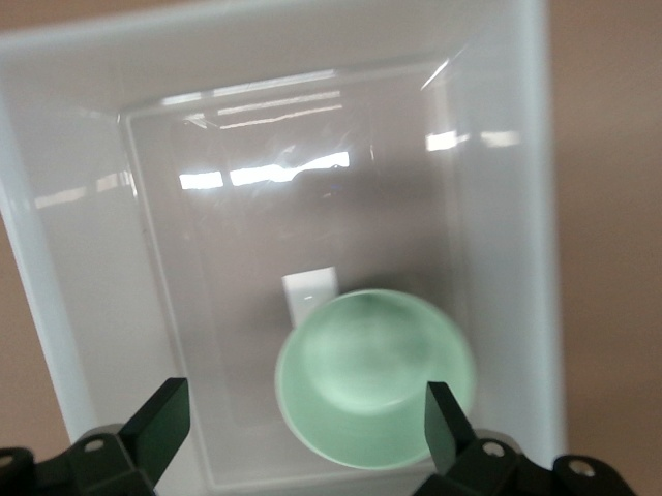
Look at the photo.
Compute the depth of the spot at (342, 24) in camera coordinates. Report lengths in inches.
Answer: 7.6
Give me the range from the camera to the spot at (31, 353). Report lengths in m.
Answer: 0.301
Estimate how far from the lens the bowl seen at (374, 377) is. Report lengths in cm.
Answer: 29.3
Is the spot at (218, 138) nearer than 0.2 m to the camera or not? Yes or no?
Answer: no
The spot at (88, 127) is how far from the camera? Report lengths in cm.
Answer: 24.1
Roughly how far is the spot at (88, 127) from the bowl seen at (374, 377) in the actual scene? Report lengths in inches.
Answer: 9.9
